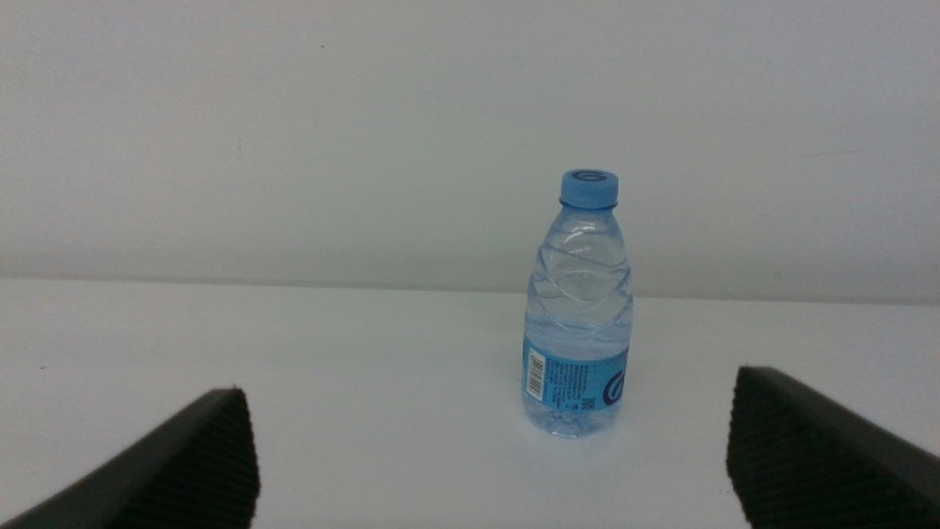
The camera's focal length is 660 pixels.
Query: Within 2 inches, is the end effector aimed at the bottle?
Result: nope
Query: find the forward offset of the bottle from the fingertips along the approach axis
A rough figure will do.
Result: 9 inches more.
